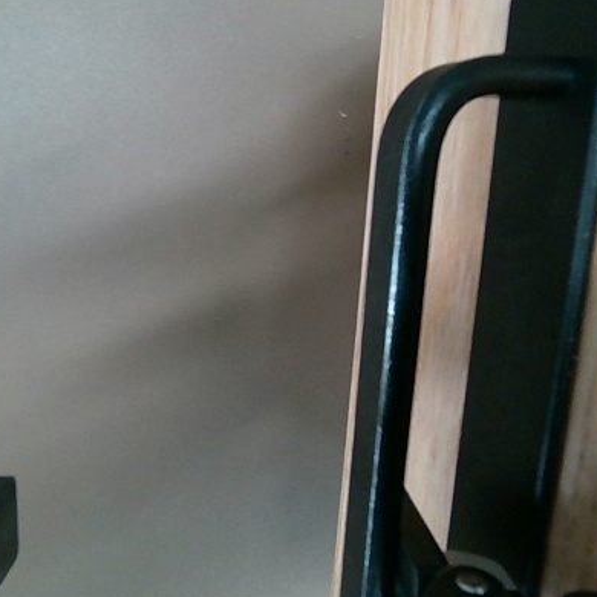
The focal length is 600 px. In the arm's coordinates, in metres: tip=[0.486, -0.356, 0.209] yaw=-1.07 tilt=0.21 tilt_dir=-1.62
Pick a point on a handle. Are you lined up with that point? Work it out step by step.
Handle: at (397, 352)
Spot straight below the gripper: (148, 264)
Error right in the picture ≈ 0.032 m
Error up in the picture ≈ 0.053 m (measured parallel to the ground, though from here the point appears below the landing spot)
Picture right, in the arm's axes = (cos(yaw), sin(yaw)) = (cos(-1.07), sin(-1.07)) = (0.480, -0.877)
Picture up, in the arm's axes = (-sin(yaw), cos(yaw)) = (0.877, 0.480)
Move = error right × picture right + error up × picture up = 0.032 × (0.480, -0.877) + 0.053 × (0.877, 0.480) = (0.062, -0.003) m
Target = tip + move = (0.486, -0.356) + (0.062, -0.003) = (0.548, -0.359) m
Length of the move = √(0.062² + (-0.003)²) = 0.062 m
Lined up (within 0.02 m)? 0.062 ≥ 0.02, so no
